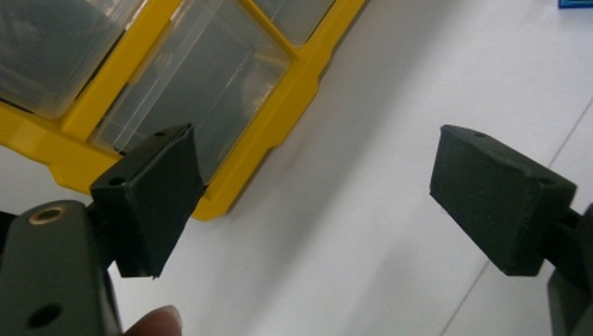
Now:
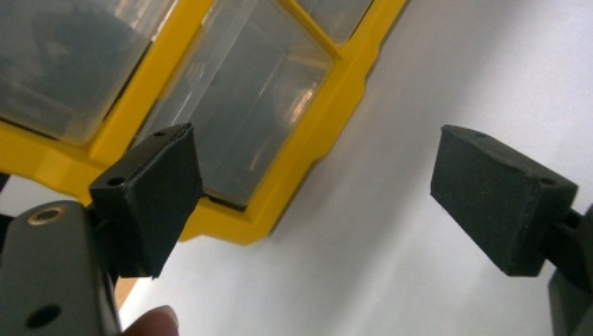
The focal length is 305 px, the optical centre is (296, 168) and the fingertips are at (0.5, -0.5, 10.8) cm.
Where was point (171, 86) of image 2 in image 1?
[140, 72]
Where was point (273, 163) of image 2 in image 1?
[234, 148]
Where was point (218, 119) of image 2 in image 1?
[184, 106]
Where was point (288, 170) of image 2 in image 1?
[247, 154]
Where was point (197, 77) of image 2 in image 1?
[164, 66]
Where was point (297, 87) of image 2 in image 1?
[259, 81]
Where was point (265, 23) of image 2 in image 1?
[233, 22]
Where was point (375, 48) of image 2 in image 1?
[328, 51]
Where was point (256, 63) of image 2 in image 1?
[221, 58]
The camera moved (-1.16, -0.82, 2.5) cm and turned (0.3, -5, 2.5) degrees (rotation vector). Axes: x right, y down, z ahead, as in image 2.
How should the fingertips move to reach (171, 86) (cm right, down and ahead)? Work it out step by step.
Same point in image 1: (140, 72)
Lens distortion: small
Without the rotation = (140, 72) rotated by (-0.3, 5, -2.5) degrees = (169, 84)
Parallax in x = 169 - 171 = -2 px, too small to triangulate
Depth by eye ~ 14.4 cm
Right of the camera = (x - centre x) * depth / focal length = (171 - 296) * 14.4 / 305 = -5.9 cm
Down from the camera = (y - centre y) * depth / focal length = (86 - 168) * 14.4 / 305 = -3.9 cm
Offset = (right, down, depth) - fingertips = (-5.9, -3.9, 14.4) - (0.5, -0.5, 10.8) = (-6.4, -3.4, 3.6) cm
Would the fingertips close on that exact spot? no
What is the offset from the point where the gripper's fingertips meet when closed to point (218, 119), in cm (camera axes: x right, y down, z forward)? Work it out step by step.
Same point in image 1: (184, 106)
Lens distortion: small
Without the rotation = (184, 106) rotated by (-0.3, 5, -2.5) degrees = (211, 114)
Parallax in x = 211 - 218 = -7 px, too small to triangulate
Depth by eye ~ 16.6 cm
Right of the camera = (x - centre x) * depth / focal length = (218 - 296) * 16.6 / 305 = -4.2 cm
Down from the camera = (y - centre y) * depth / focal length = (119 - 168) * 16.6 / 305 = -2.7 cm
Offset = (right, down, depth) - fingertips = (-4.2, -2.7, 16.6) - (0.5, -0.5, 10.8) = (-4.7, -2.2, 5.8) cm
Would the fingertips close on that exact spot? no
